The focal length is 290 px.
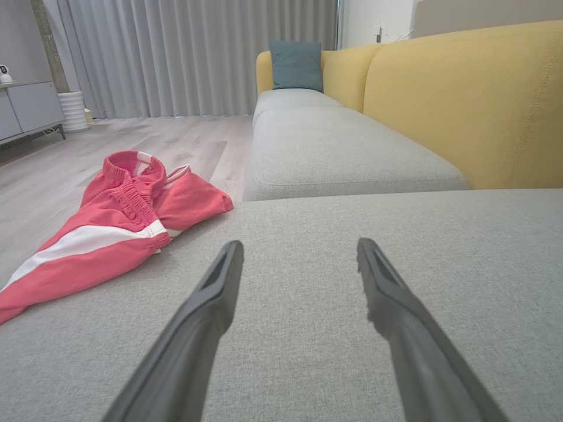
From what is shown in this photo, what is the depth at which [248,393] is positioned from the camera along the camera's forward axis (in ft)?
0.653

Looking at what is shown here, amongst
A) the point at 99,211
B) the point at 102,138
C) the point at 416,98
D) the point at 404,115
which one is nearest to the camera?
the point at 99,211

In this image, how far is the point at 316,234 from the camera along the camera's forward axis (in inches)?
14.51

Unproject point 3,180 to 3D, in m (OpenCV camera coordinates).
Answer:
(-1.680, -0.186, 1.762)

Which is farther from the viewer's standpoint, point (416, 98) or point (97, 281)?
point (416, 98)

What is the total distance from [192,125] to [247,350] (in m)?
3.170

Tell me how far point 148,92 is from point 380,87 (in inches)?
122.39

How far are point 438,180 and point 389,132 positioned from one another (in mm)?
417

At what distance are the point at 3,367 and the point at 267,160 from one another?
2.074ft

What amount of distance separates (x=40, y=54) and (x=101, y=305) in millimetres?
3686

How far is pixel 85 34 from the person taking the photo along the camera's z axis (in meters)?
3.248

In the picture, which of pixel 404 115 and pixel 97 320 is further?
pixel 404 115

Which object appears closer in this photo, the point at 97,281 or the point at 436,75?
the point at 97,281

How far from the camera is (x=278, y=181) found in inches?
26.54

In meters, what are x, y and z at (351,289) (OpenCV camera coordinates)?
(0.069, 0.078, 0.276)

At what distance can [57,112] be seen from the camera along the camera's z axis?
2.566 metres

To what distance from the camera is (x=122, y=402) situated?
2.11 inches

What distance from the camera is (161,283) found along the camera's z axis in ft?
1.008

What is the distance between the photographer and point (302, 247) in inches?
13.60

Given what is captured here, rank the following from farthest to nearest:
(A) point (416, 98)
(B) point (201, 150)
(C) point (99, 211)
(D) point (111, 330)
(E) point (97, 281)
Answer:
1. (B) point (201, 150)
2. (A) point (416, 98)
3. (C) point (99, 211)
4. (E) point (97, 281)
5. (D) point (111, 330)

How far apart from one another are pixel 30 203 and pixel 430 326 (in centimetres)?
186.1

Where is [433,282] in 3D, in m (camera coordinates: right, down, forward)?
(0.153, 0.072, 0.277)

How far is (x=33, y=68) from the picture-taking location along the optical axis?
273.6 cm
